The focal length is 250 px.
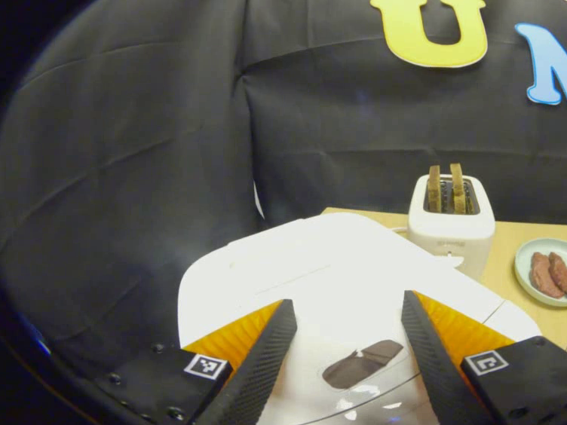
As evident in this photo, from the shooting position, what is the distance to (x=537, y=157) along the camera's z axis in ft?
1.192

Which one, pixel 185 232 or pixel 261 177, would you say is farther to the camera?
pixel 261 177

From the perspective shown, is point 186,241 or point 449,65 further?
point 186,241

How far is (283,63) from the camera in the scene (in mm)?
696

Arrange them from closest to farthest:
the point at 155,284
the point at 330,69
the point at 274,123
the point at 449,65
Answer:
the point at 449,65
the point at 330,69
the point at 155,284
the point at 274,123

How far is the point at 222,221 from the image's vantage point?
2.861 feet

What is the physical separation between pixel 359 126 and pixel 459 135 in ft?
0.997

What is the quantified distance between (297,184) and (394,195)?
36.4 centimetres

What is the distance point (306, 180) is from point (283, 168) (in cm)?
10.7

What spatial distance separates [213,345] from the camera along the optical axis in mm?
97

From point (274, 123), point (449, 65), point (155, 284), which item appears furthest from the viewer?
point (274, 123)

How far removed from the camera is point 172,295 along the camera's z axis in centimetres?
74.5

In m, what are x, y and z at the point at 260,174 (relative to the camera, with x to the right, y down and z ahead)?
(-0.099, -0.176, 0.988)

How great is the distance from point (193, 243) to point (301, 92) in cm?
68.1

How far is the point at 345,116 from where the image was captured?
0.670 metres

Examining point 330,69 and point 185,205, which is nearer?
point 330,69

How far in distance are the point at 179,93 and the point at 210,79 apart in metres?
0.134

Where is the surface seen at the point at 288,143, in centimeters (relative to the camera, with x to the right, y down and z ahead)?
(1.0, -28.0, 83.8)

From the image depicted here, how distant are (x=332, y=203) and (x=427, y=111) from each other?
48.3 centimetres

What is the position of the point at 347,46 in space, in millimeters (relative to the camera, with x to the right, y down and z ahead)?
(154, -577, 553)

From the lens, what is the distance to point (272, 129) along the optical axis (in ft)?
2.794

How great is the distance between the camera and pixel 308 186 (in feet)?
2.869

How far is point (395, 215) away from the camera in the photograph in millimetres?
677
